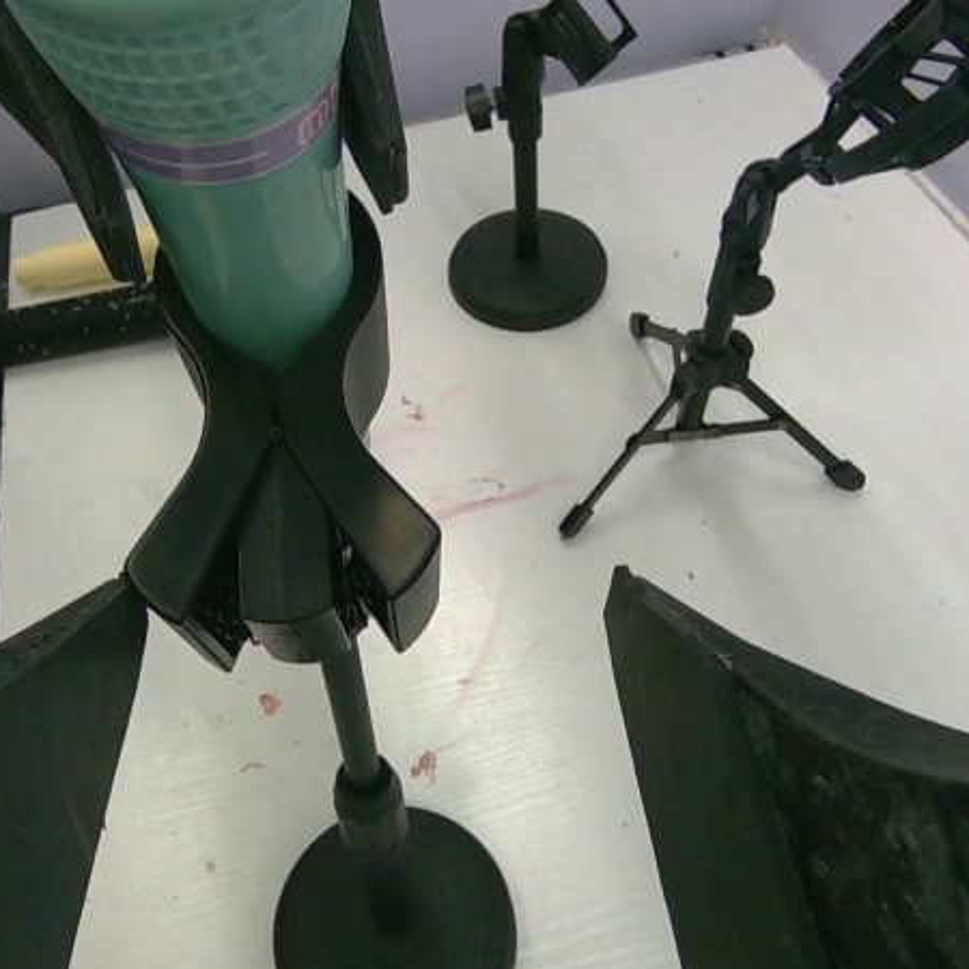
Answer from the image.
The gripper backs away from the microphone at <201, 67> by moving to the right.
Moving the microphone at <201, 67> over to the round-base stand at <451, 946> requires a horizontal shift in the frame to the right.
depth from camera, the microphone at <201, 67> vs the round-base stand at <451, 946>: closer
